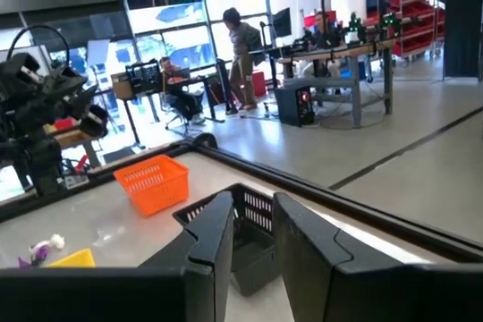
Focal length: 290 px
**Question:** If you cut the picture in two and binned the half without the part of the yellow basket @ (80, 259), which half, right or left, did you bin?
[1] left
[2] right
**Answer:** [2] right

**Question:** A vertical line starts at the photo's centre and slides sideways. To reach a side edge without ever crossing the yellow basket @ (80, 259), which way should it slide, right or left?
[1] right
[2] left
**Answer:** [1] right

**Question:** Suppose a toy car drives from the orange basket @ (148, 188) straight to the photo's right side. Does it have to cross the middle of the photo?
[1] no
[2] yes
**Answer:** [2] yes

